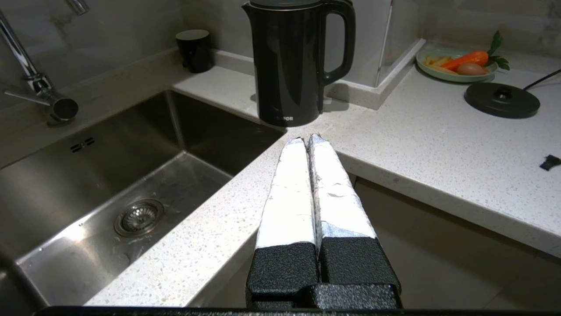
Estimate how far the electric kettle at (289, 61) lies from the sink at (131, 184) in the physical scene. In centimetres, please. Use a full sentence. Measured point to point, the sink at (131, 184) and the electric kettle at (289, 61) are 49.4 cm apart.
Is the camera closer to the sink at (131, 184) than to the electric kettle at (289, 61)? No
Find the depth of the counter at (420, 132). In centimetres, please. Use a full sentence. The range from the camera to the counter at (420, 132) is 57.1 cm.
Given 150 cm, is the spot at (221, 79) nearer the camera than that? Yes
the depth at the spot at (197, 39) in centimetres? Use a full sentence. The range from the camera to the spot at (197, 39) is 73.7 cm.
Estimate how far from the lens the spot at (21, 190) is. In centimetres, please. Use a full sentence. The camera's distance to the spot at (21, 190) comes out to 52.7 cm.
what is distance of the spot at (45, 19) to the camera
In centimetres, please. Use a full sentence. The estimated depth of the spot at (45, 19) from the camera is 56.5 cm.
